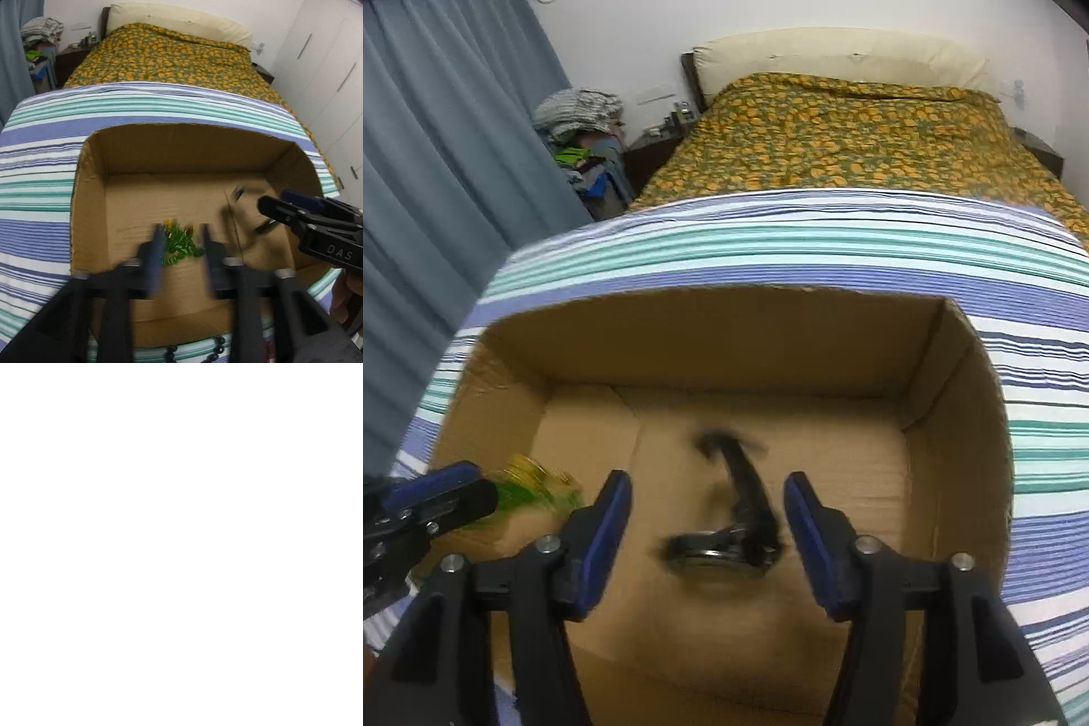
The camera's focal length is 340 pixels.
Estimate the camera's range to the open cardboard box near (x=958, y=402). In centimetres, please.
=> 12.0 centimetres
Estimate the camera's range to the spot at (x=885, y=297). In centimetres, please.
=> 13.0 centimetres
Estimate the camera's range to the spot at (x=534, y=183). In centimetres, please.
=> 129.1 centimetres
